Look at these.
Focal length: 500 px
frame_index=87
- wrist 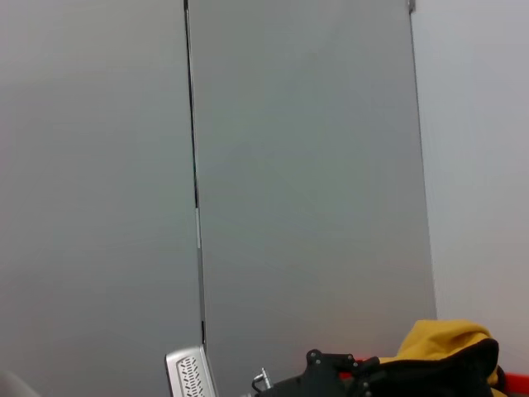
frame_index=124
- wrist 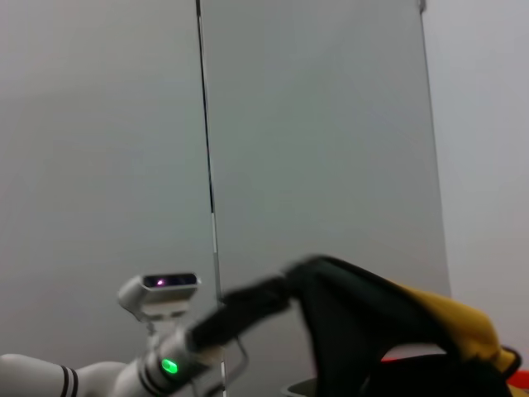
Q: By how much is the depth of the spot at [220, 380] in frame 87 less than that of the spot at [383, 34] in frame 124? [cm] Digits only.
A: 16.9
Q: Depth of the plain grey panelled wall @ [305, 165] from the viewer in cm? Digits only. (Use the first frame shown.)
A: 82.1
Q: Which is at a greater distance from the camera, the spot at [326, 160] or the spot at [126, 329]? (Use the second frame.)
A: spot at [326, 160]
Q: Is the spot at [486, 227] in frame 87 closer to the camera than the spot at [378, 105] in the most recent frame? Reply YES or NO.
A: YES
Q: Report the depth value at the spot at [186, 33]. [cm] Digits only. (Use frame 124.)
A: 82.3
